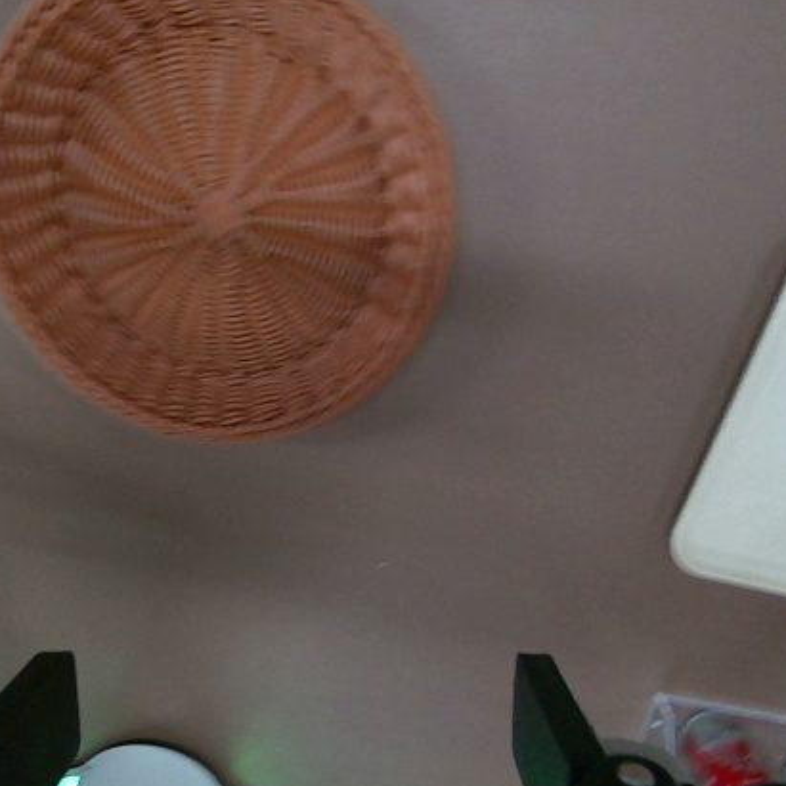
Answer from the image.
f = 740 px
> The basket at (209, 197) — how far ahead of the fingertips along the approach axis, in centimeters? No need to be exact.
Approximately 35cm.
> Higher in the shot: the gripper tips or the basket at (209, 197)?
In the shot, the basket at (209, 197) appears higher than the gripper tips.
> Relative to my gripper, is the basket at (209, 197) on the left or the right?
Left, judging by the image.
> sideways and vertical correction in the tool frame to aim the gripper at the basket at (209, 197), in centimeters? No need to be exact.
Move the gripper 8cm left and 15cm up.
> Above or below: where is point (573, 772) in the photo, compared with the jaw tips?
In the photo, point (573, 772) is below the jaw tips.
